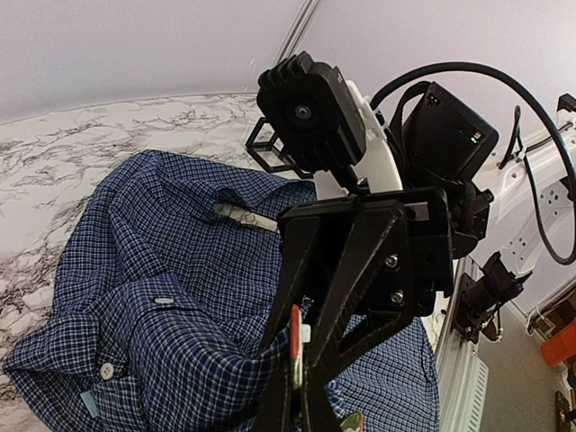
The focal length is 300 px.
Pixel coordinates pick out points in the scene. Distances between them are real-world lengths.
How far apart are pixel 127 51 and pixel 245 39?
313mm

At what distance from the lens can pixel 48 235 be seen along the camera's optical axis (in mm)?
260

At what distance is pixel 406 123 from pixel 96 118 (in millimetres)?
493

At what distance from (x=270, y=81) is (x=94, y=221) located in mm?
279

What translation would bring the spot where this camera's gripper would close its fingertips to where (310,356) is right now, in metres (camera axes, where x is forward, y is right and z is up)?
(0.007, 0.005, 0.006)

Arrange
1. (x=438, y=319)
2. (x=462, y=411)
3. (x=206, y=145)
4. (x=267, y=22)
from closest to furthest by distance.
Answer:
(x=462, y=411) < (x=438, y=319) < (x=206, y=145) < (x=267, y=22)

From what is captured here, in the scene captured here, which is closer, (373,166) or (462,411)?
(373,166)

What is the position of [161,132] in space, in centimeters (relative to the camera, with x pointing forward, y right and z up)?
(48.5, -23.3, 15.7)

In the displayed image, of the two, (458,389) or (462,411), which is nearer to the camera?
(462,411)

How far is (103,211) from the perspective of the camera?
30.2 centimetres

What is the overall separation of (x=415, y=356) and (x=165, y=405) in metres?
0.35

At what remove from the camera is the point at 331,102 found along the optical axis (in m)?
0.12

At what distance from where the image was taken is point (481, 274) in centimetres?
67.9

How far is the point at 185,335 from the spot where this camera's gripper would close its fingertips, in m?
0.09

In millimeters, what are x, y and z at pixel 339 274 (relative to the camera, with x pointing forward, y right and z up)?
(122, 19, -22)

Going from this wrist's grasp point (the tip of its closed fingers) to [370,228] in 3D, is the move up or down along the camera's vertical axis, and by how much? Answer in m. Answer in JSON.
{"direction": "up", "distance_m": 0.050}

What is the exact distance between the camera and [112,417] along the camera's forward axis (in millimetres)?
152

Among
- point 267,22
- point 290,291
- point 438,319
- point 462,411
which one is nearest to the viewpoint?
point 290,291

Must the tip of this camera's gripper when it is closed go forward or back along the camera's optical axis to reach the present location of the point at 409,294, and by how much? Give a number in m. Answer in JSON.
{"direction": "forward", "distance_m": 0.048}

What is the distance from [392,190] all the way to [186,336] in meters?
0.15

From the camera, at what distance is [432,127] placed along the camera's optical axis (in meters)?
0.18

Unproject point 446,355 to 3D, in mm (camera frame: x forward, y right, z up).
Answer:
(412, 244, -212)

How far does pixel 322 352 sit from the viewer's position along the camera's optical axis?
0.331ft

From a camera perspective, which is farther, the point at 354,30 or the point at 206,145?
the point at 354,30

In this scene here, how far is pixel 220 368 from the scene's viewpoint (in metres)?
0.13

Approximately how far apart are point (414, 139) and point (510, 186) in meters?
0.13

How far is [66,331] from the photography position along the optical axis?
17.5cm
